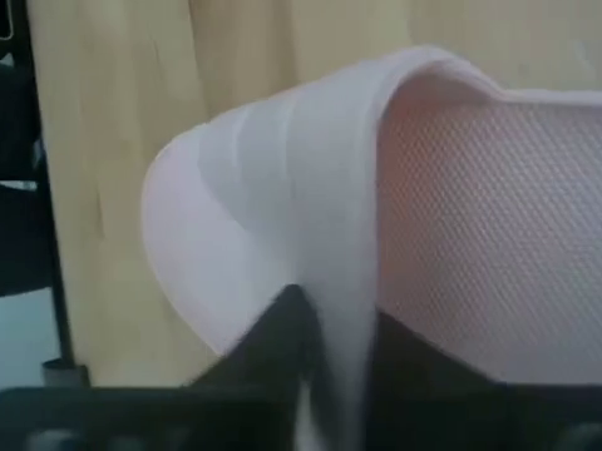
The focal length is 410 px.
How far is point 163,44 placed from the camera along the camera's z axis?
19.5 cm

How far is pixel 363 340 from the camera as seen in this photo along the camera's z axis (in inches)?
3.15

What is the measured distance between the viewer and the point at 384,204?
11.7 cm

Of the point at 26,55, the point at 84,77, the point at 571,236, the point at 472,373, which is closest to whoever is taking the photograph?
the point at 472,373

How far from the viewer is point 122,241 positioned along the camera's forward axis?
22.5 centimetres

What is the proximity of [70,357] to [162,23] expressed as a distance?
221mm

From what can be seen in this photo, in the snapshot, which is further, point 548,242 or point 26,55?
point 26,55

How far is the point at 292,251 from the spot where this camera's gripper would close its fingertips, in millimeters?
15

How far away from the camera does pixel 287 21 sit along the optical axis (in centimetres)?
15.5

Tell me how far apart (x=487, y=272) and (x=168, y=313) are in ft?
0.51

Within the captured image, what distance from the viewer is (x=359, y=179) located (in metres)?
0.08

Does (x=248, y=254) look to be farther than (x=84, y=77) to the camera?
No

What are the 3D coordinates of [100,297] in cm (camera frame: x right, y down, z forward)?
(-12.2, 4.4, 24.2)

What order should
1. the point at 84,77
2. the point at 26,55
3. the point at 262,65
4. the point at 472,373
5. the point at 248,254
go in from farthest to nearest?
the point at 26,55 → the point at 84,77 → the point at 262,65 → the point at 248,254 → the point at 472,373

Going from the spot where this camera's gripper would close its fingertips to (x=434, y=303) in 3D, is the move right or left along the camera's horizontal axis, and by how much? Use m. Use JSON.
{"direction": "right", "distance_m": 0.032}

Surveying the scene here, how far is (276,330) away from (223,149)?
0.267 ft

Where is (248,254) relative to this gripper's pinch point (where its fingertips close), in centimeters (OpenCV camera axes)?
(-2.4, -0.9, 3.1)

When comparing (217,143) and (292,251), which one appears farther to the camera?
(217,143)

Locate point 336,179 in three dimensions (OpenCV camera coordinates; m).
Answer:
(0.008, -0.010, 0.089)

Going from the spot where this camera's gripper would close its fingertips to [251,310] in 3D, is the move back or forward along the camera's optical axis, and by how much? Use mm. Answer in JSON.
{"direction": "forward", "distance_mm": 35}

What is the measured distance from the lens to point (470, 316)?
114 mm

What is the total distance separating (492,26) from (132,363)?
0.23 m

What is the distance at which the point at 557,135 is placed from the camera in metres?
0.10

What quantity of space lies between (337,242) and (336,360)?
0.03 metres

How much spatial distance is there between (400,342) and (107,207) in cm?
20.8

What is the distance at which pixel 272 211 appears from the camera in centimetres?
11.8

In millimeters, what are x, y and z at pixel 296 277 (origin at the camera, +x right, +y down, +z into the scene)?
(-1, 14, 109)
